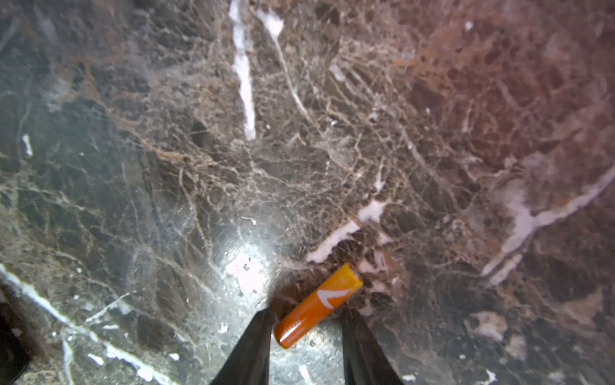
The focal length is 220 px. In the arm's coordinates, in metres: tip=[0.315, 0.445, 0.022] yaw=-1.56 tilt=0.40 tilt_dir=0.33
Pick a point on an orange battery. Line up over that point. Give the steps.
Orange battery: at (344, 282)
Going straight down, the gripper lands at: (302, 322)
Error right in the picture ≈ 0.017 m
Error up in the picture ≈ 0.021 m
Picture right, in the arm's axes = (cos(yaw), sin(yaw)) = (cos(-1.56), sin(-1.56)) = (0.011, -1.000)
Picture up, in the arm's axes = (-sin(yaw), cos(yaw)) = (1.000, 0.011)
Move = error right × picture right + error up × picture up = 0.017 × (0.011, -1.000) + 0.021 × (1.000, 0.011) = (0.021, -0.017) m
New position = tip + move = (0.315, 0.445) + (0.021, -0.017) = (0.336, 0.428) m
Length of the move = √(0.021² + (-0.017)²) = 0.027 m
Lined up to begin with (within 0.02 m)? 0.027 ≥ 0.02, so no
